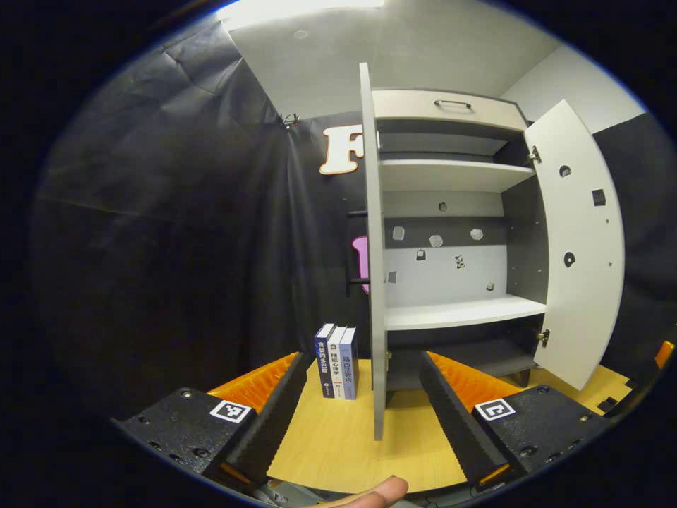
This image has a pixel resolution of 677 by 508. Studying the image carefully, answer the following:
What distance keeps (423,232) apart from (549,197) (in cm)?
43.3

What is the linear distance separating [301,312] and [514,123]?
106.0 centimetres

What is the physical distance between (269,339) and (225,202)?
0.600 metres

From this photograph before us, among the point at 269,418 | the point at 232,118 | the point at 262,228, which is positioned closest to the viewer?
the point at 269,418

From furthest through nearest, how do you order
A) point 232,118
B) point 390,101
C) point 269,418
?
point 232,118, point 390,101, point 269,418

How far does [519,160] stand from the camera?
18.25 inches

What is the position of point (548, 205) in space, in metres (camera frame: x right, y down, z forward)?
(0.529, -0.147, 0.376)

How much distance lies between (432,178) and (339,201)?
0.420m

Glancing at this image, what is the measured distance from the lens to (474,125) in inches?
17.12

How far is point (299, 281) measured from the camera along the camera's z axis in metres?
0.897

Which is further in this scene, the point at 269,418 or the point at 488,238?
the point at 488,238

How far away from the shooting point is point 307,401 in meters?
0.546

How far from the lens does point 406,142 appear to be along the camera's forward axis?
612 millimetres

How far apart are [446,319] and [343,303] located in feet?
1.572

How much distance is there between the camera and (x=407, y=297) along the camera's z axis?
72.2cm

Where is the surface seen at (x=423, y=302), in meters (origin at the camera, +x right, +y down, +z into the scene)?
(0.282, 0.184, 0.699)

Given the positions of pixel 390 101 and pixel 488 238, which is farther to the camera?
pixel 488 238

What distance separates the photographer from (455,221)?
692 mm

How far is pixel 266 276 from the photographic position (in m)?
0.847

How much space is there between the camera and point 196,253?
0.536 meters

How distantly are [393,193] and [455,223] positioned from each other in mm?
247

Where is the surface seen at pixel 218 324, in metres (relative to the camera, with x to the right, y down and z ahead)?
(-0.378, 0.245, 0.602)

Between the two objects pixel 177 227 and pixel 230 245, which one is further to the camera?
pixel 230 245
